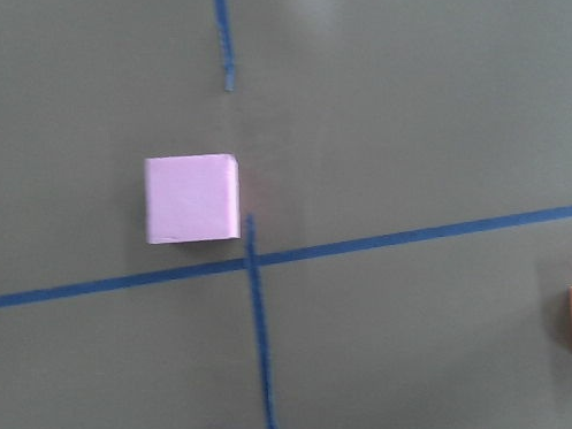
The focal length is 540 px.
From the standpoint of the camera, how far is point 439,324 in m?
0.43

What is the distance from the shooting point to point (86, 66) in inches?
16.52

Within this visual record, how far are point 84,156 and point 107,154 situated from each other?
1.7cm

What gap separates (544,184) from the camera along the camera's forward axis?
44.2cm

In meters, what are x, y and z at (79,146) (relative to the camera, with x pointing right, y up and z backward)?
(-0.158, 0.052, -0.417)

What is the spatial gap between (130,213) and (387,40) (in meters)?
0.25

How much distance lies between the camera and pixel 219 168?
0.37m

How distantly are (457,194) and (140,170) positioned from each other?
25.4 cm

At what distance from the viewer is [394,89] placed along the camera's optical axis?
43.6 centimetres

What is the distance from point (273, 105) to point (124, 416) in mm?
270

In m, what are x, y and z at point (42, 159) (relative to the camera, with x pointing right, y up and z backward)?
(-0.186, 0.042, -0.415)

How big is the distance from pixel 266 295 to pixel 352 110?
16.3cm

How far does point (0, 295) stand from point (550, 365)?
44.3 centimetres

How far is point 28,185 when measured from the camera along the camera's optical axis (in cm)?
41.4

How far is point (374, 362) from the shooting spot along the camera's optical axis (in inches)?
16.85

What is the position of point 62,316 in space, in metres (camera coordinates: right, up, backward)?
(-0.172, -0.079, -0.414)

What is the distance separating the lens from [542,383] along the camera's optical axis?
0.44 meters

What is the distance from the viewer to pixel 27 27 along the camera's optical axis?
0.42 meters
